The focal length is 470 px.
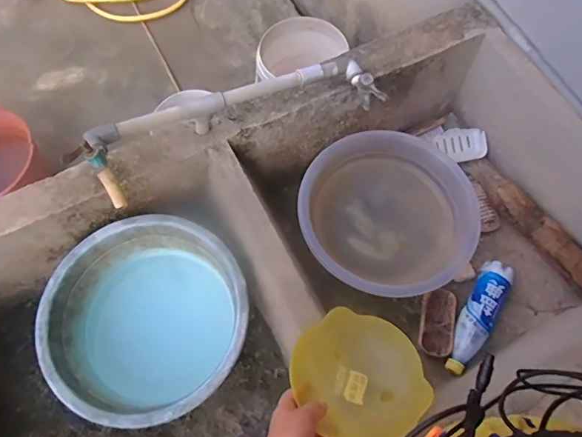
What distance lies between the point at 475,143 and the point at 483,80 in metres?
0.139

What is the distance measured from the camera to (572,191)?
0.936 m

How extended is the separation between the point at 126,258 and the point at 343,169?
47.6 cm

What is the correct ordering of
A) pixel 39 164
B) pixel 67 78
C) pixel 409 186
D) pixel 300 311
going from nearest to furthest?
1. pixel 300 311
2. pixel 409 186
3. pixel 39 164
4. pixel 67 78

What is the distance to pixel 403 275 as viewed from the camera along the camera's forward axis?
98.6 centimetres

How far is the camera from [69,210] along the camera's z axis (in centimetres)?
82.1

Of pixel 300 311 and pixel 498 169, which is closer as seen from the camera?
pixel 300 311

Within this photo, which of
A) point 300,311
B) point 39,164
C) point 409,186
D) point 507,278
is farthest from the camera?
point 39,164

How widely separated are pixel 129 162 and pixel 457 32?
716mm

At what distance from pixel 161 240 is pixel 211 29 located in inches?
50.98

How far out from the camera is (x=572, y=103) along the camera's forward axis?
0.934 m

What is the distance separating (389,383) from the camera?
2.180 ft

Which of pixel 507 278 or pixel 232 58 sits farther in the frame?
pixel 232 58

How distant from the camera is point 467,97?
42.49 inches

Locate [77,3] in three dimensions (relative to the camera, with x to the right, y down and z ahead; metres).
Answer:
(-0.921, -0.927, 1.988)

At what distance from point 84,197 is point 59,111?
3.557 ft

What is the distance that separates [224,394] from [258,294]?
0.194 metres

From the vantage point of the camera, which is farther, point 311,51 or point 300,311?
point 311,51

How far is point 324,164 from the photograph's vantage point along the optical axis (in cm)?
96.8

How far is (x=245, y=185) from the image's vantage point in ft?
2.743

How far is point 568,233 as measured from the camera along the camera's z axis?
0.956 metres

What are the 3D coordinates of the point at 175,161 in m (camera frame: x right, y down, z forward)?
(-0.212, -0.104, 0.854)

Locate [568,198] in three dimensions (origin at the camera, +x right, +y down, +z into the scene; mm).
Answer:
(558, -40, 945)
